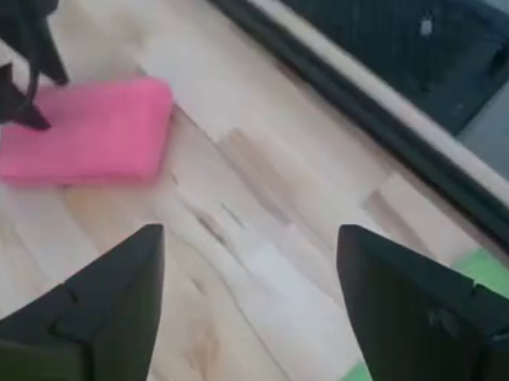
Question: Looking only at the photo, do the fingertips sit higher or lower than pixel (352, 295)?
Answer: The fingertips are higher in the photo.

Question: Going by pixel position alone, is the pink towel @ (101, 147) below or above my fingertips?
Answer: The pink towel @ (101, 147) appears above the fingertips in the shot.

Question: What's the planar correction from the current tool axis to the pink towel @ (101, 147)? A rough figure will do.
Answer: The gripper should go 4 in to the left and 3 in down.

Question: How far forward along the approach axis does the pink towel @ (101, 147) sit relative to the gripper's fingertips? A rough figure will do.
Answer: 11 in in the pointing direction.

